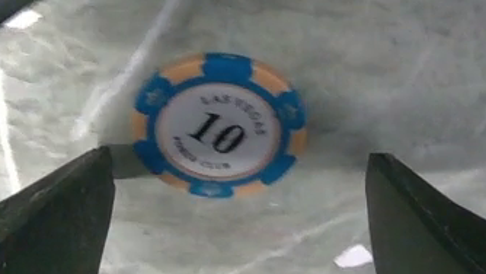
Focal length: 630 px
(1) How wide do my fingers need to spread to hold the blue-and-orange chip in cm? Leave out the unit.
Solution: 4.0
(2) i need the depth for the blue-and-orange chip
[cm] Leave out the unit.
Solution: 14.6
